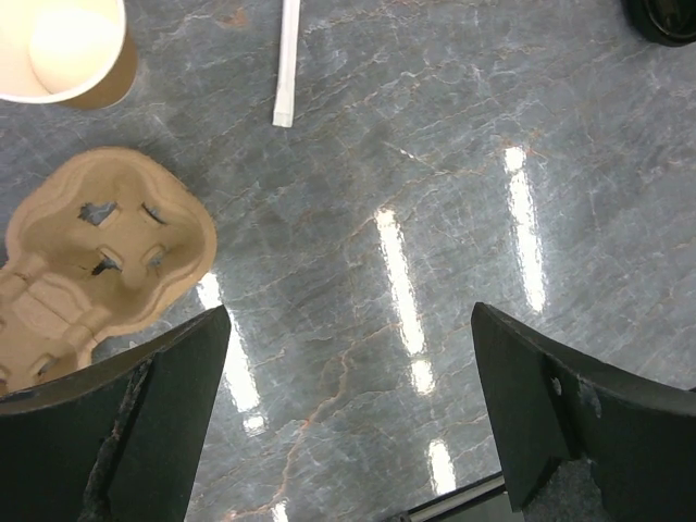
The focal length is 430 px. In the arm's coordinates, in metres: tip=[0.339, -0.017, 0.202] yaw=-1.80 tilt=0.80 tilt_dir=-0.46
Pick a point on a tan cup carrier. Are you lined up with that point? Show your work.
Tan cup carrier: pixel (92, 256)
Spot straight below the gripper: (296, 260)
Offset right in the picture: about -0.142 m
Offset up in the picture: about 0.009 m
Picture right, in the arm's axes = (cos(yaw), sin(yaw)) = (cos(-1.80), sin(-1.80)) = (-0.227, -0.974)
Picture up, in the arm's axes = (-sin(yaw), cos(yaw)) = (0.974, -0.227)
Move = offset right * picture right + offset up * picture up = -0.142 * (-0.227, -0.974) + 0.009 * (0.974, -0.227) = (0.041, 0.136) m
New position = tip + move = (0.339, -0.017) + (0.041, 0.136) = (0.380, 0.119) m
Length of the move = sqrt(0.041^2 + 0.136^2) = 0.142 m
Lined up (within 0.02 m)? 0.142 >= 0.02, so no
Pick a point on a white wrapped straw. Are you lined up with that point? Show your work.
White wrapped straw: pixel (285, 65)
Spot straight below the gripper: (296, 260)
Offset right in the picture: about -0.007 m
Offset up in the picture: about 0.144 m
Picture right, in the arm's axes = (cos(yaw), sin(yaw)) = (cos(-1.80), sin(-1.80)) = (-0.227, -0.974)
Picture up, in the arm's axes = (-sin(yaw), cos(yaw)) = (0.974, -0.227)
Move = offset right * picture right + offset up * picture up = -0.007 * (-0.227, -0.974) + 0.144 * (0.974, -0.227) = (0.142, -0.026) m
New position = tip + move = (0.339, -0.017) + (0.142, -0.026) = (0.481, -0.043) m
Length of the move = sqrt(0.142^2 + (-0.026)^2) = 0.144 m
Lined up (within 0.02 m)? 0.144 >= 0.02, so no
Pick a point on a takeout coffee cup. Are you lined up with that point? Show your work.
Takeout coffee cup: pixel (60, 49)
Spot straight below the gripper: (296, 260)
Offset right in the picture: about -0.152 m
Offset up in the picture: about 0.143 m
Picture right, in the arm's axes = (cos(yaw), sin(yaw)) = (cos(-1.80), sin(-1.80)) = (-0.227, -0.974)
Picture up, in the arm's axes = (-sin(yaw), cos(yaw)) = (0.974, -0.227)
Move = offset right * picture right + offset up * picture up = -0.152 * (-0.227, -0.974) + 0.143 * (0.974, -0.227) = (0.174, 0.116) m
New position = tip + move = (0.339, -0.017) + (0.174, 0.116) = (0.513, 0.099) m
Length of the move = sqrt(0.174^2 + 0.116^2) = 0.209 m
Lined up (within 0.02 m)? 0.209 >= 0.02, so no
